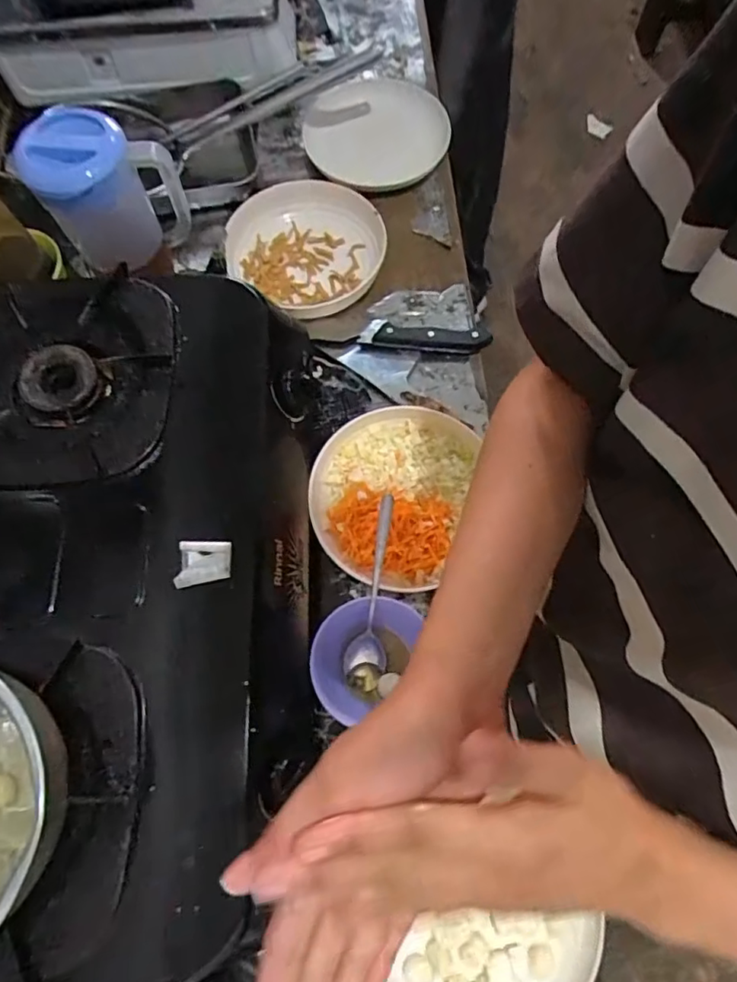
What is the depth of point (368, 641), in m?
0.488
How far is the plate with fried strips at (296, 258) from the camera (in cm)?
68.4
